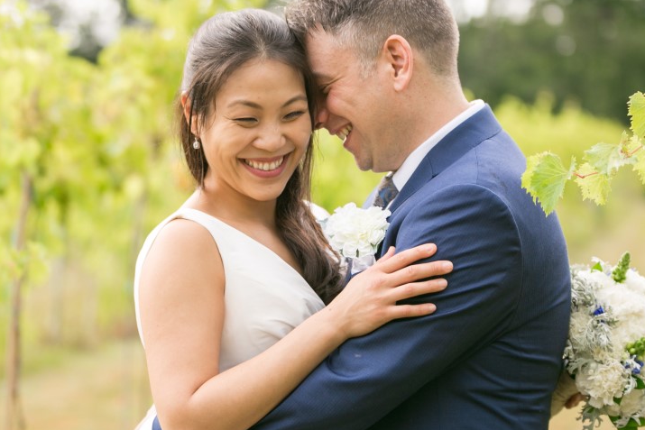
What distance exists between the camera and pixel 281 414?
85.5 inches

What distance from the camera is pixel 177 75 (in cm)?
570

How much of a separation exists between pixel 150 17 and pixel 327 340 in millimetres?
4220

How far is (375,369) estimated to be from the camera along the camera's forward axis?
2.12m

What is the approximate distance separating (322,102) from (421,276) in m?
0.79

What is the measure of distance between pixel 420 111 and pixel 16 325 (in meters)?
3.08

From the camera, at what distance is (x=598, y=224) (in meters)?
27.9

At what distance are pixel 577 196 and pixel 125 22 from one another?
26.4 metres

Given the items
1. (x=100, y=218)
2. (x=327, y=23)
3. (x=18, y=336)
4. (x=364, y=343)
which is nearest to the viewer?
(x=364, y=343)

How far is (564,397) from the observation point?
259 centimetres

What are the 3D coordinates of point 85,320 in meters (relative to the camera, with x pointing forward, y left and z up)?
(12.66, 3.53, -1.57)

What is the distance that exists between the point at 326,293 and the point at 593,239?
22.5 meters

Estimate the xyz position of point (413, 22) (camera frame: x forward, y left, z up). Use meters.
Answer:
(2.59, -0.27, 0.58)

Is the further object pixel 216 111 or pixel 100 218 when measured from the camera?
pixel 100 218

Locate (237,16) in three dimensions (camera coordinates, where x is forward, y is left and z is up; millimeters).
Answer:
(2532, 250, 585)

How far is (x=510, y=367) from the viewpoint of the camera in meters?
2.28

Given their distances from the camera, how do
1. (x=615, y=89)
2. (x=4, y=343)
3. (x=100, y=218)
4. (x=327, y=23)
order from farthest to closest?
1. (x=615, y=89)
2. (x=4, y=343)
3. (x=100, y=218)
4. (x=327, y=23)

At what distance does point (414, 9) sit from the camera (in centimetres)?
259

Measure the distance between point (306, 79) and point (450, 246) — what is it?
0.76 meters

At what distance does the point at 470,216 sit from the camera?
85.2 inches

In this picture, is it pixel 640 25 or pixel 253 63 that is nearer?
pixel 253 63

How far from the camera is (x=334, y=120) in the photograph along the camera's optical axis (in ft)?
8.83

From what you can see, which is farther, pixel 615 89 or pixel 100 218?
pixel 615 89
